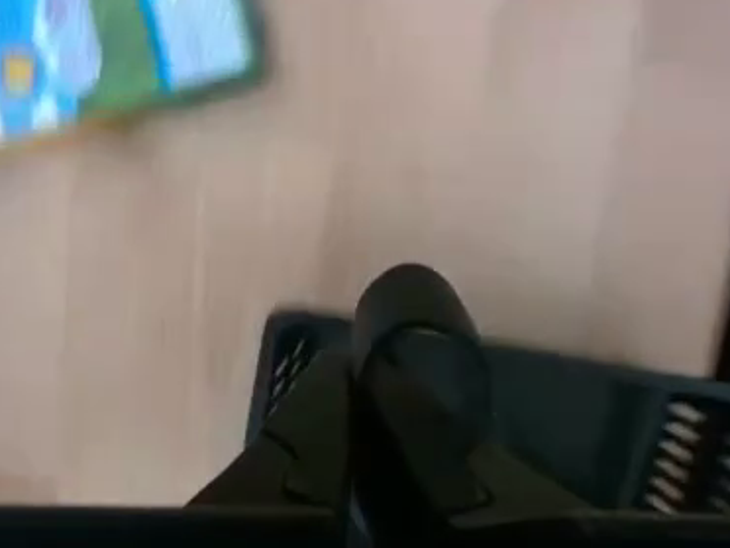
- distance camera to the green-white card box near (71, 18): 6.8 in
- the black tray near (591, 431) depth (from camera): 8.9 in
- point (156, 167) camera range: 8.2 in
- direct distance the black tray near (591, 431)–the green-white card box near (71, 18): 8.3 in
- true distance point (711, 482) to point (65, 409): 8.6 in
- Distance (point (644, 240), point (634, 209)): 0.5 in
